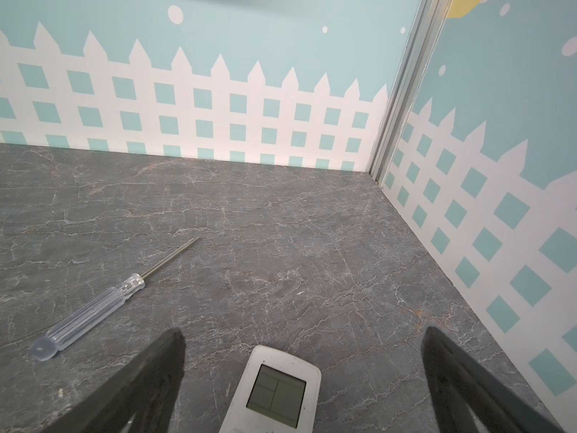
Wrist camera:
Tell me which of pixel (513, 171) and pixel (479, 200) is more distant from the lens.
Pixel (479, 200)
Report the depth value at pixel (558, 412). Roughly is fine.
0.22 m
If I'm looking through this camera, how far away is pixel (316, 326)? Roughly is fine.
0.23 m
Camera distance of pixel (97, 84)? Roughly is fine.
0.40 m
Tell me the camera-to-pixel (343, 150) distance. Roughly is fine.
0.51 m
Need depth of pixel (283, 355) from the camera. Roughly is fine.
0.19 m
